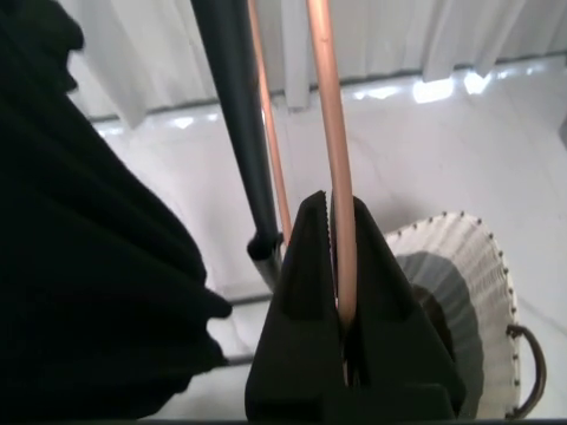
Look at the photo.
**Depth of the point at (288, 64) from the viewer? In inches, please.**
Roughly 45.4 in.

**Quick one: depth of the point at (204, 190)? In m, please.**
Roughly 1.214 m.

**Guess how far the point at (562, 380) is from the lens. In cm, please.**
Roughly 97.0 cm.

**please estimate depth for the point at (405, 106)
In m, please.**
Roughly 1.321 m.

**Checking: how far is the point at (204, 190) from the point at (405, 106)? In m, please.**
Roughly 0.747 m.

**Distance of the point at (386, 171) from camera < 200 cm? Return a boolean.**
True

